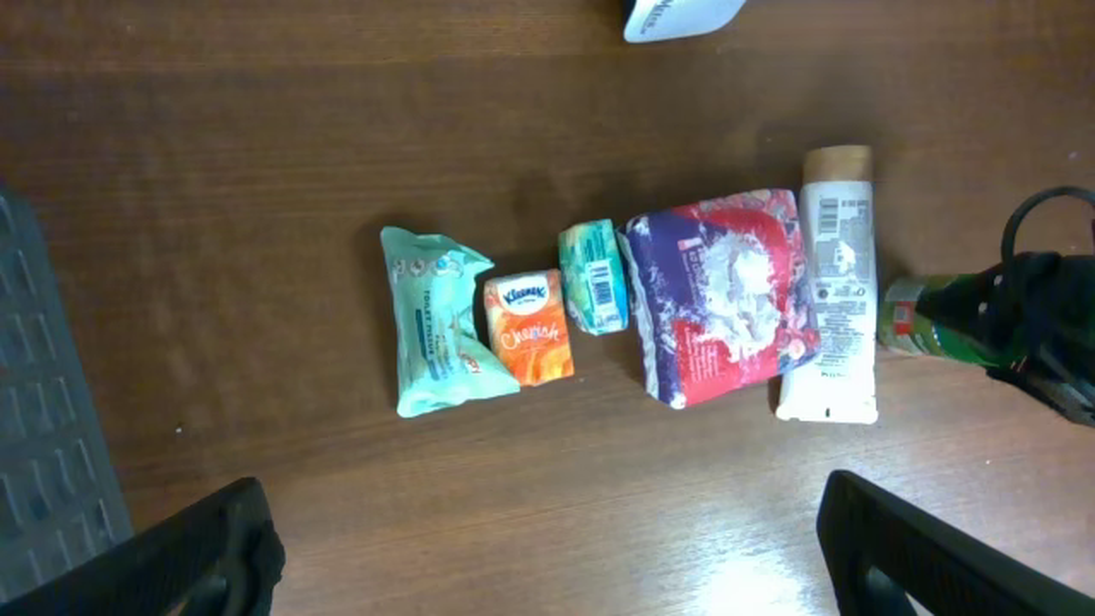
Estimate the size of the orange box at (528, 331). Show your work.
Actual size: about 7.7 cm
Endpoints: (520, 274), (536, 384)
Size in pixels = sqrt((536 - 520)^2 + (384 - 274)^2) = 111 px
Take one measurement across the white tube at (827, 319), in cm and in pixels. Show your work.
Actual size: about 21.0 cm
Endpoints: (827, 149), (827, 420)
Size in pixels = 420 - 149 = 271 px
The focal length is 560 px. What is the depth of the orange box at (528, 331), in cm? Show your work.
Distance = focal length * actual size / size in pixels = 560 * 7.7 / 111 = 38.8 cm
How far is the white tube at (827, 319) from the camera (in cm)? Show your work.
Distance = focal length * actual size / size in pixels = 560 * 21.0 / 271 = 43.4 cm
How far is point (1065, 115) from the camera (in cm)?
50.3
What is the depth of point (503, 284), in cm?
38.1
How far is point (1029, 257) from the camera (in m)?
0.33
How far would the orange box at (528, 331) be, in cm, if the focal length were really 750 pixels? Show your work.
Distance = focal length * actual size / size in pixels = 750 * 7.7 / 111 = 52.0 cm
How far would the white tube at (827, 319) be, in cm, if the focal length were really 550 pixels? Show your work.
Distance = focal length * actual size / size in pixels = 550 * 21.0 / 271 = 42.6 cm
